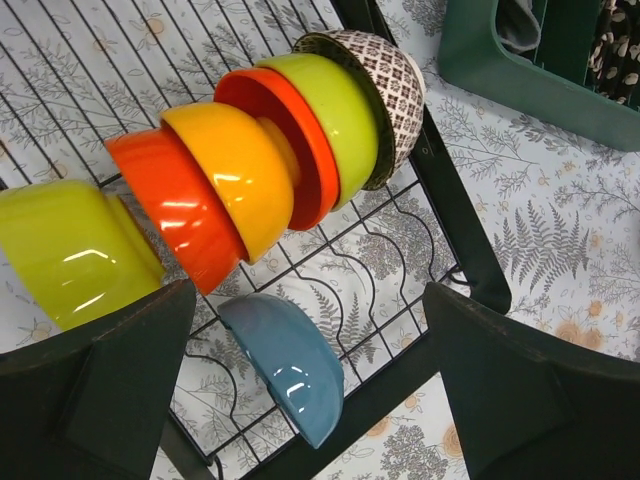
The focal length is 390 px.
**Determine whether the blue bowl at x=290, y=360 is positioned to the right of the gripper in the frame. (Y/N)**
N

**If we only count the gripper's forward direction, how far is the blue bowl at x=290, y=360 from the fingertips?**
It's 1.2 centimeters.

